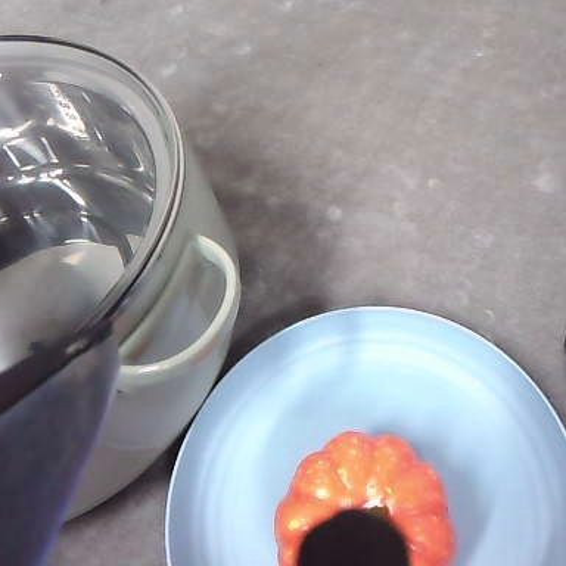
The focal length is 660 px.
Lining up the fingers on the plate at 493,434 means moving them 8 centimetres right and 16 centimetres down.
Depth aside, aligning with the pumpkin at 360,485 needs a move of 1 centimetre right and 14 centimetres down.
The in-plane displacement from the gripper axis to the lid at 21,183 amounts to 20 centimetres left and 6 centimetres down.
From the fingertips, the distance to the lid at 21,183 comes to 34 centimetres.
